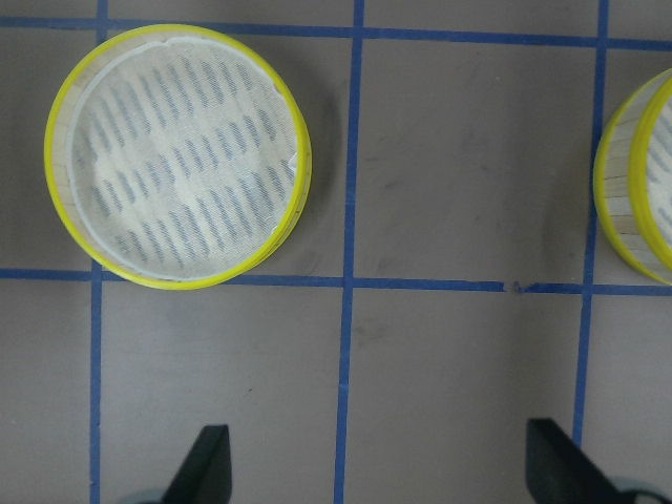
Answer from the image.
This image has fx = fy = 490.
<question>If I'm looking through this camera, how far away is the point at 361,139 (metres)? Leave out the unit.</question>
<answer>0.468</answer>
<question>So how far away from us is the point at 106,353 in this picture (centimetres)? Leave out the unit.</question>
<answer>47.5</answer>
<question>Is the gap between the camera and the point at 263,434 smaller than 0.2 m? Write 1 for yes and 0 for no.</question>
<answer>0</answer>
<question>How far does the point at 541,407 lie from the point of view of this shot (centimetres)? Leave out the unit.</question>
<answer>48.8</answer>
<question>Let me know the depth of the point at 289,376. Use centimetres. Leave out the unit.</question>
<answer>48.1</answer>
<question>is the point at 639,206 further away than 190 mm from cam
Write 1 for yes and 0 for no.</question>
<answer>1</answer>
